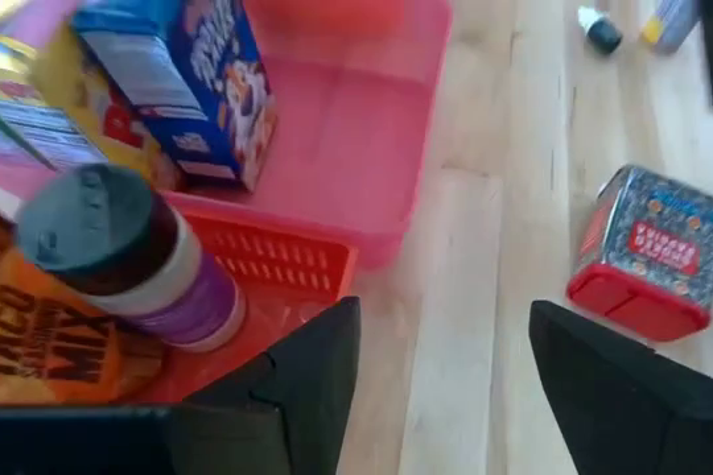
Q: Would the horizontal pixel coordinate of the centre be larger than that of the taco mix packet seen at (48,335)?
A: yes
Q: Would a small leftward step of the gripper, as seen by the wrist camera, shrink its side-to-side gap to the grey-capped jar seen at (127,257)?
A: yes
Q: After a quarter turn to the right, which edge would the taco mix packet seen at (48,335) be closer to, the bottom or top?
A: top
